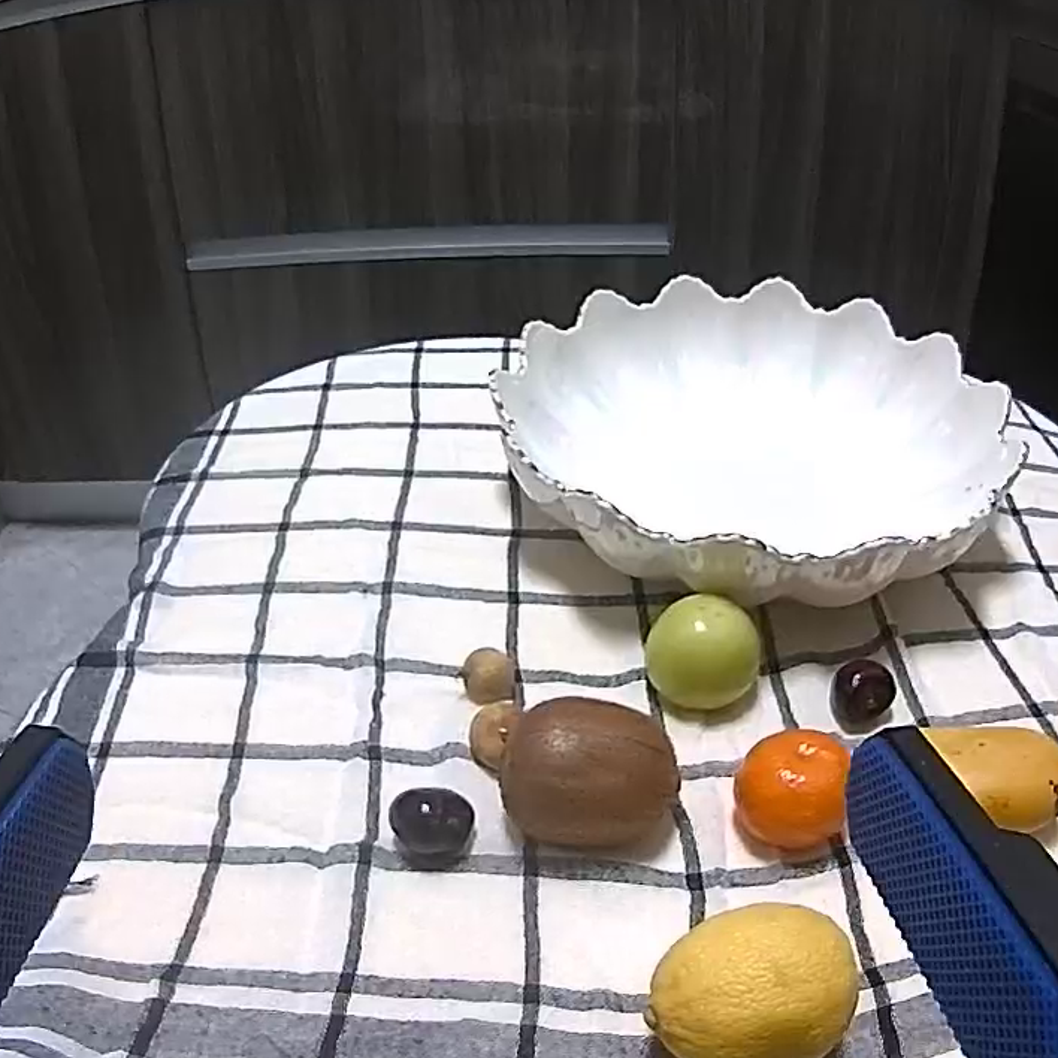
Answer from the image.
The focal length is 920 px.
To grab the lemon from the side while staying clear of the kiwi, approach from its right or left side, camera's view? Right.
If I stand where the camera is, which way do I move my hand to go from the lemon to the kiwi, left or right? Left.
